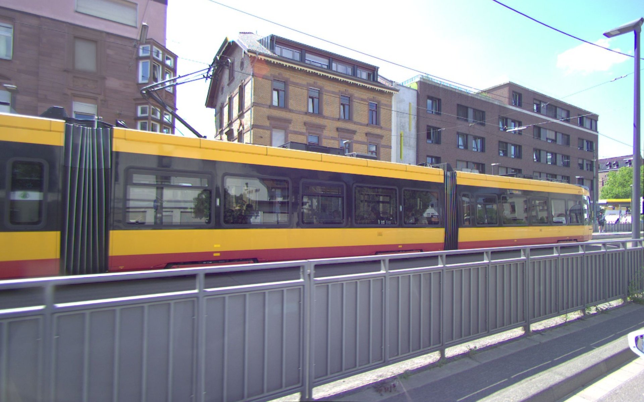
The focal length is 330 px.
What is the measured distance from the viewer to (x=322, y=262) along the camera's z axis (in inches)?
406

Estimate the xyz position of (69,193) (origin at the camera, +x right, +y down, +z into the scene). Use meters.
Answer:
(-5.16, -0.19, 6.69)

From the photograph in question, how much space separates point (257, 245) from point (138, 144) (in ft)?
11.4

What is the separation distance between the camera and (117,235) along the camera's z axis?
6890 millimetres

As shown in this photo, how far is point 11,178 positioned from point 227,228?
4090mm

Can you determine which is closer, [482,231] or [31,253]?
[31,253]

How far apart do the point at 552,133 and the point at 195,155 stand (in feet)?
174

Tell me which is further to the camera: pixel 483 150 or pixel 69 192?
pixel 483 150

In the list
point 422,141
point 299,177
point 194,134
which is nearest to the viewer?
point 194,134

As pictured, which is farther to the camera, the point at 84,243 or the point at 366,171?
the point at 366,171

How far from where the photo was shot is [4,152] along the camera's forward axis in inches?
238

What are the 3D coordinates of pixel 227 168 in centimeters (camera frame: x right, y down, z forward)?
(-239, -84, 812)

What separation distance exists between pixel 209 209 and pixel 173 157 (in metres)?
1.40

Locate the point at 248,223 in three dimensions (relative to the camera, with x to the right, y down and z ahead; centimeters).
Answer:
(-194, 49, 849)

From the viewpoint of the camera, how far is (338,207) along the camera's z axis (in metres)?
9.89

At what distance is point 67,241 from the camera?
659cm

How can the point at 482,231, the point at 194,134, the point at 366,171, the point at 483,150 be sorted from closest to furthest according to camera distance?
the point at 194,134 → the point at 366,171 → the point at 482,231 → the point at 483,150

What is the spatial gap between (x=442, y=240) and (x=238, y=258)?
25.4ft

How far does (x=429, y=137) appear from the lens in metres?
33.8

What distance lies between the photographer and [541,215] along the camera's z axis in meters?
16.0

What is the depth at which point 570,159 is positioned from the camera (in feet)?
160

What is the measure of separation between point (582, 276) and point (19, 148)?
952cm

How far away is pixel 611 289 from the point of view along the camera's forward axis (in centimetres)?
508
